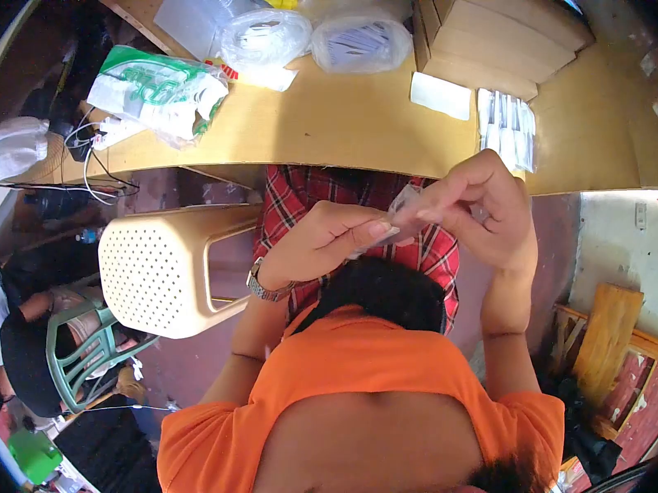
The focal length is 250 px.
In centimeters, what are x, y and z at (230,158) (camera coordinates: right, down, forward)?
(-19.0, -17.2, 44.3)

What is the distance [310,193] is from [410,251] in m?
0.26

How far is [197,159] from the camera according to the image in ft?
1.46

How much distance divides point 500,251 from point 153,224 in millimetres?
551

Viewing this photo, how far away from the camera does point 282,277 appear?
0.786 ft

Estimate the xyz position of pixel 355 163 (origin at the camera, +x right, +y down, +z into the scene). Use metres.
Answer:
(0.048, -0.149, 0.433)

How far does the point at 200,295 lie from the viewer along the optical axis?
0.46 metres

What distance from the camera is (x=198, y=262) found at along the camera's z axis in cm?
44.8

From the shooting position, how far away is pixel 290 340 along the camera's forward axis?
0.872 ft

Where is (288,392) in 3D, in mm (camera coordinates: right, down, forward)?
(-34, 126, 189)

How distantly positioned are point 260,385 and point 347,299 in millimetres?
246

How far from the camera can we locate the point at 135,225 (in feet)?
1.39

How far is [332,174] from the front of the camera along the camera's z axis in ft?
2.01

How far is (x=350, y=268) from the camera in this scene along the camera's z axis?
0.46 metres

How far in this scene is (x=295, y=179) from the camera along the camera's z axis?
0.54m
